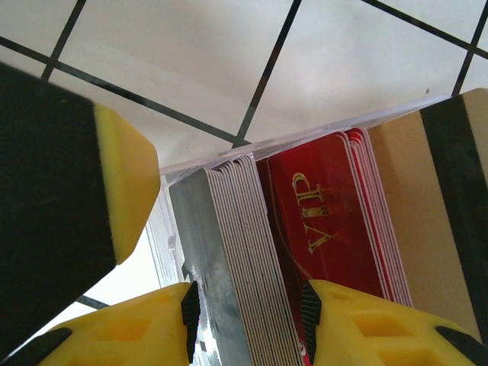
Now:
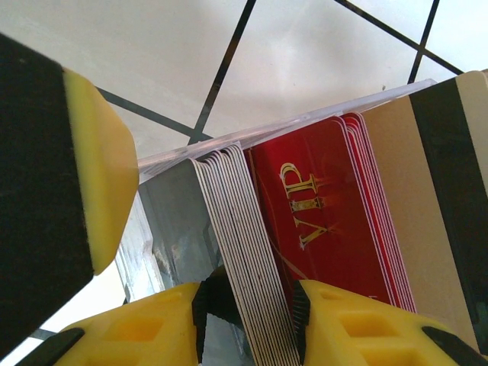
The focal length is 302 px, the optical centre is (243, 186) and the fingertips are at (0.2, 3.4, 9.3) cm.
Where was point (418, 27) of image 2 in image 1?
[470, 25]
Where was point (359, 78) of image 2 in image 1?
[401, 83]
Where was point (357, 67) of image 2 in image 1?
[399, 72]
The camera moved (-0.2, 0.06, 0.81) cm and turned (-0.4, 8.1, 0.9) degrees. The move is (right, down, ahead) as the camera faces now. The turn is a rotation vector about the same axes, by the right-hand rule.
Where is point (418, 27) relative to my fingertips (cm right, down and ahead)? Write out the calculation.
Match in image 1: (470, 25)
Lens distortion: small, but the shift is too small to rely on once the turn is undone
Depth ≈ 17.4 cm
Right of the camera ≈ 10.2 cm
Down from the camera ≈ -9.3 cm
From the fingertips = (right, down, depth) - fingertips = (10.2, -9.3, 17.4) - (0.2, 3.4, 9.3) = (10.0, -12.7, 8.1) cm
Is that point where the fingertips would close? no
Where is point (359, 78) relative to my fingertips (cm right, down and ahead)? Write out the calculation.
Match in image 1: (401, 83)
Lens distortion: small, but the shift is too small to rely on once the turn is undone
Depth ≈ 16.2 cm
Right of the camera = (x - centre x) × depth / focal length = (359 - 243) × 16.2 / 302 = 6.2 cm
Down from the camera = (y - centre y) × depth / focal length = (78 - 186) × 16.2 / 302 = -5.8 cm
From the fingertips = (right, down, depth) - fingertips = (6.2, -5.8, 16.2) - (0.2, 3.4, 9.3) = (6.0, -9.2, 6.9) cm
Is that point where the fingertips would close? no
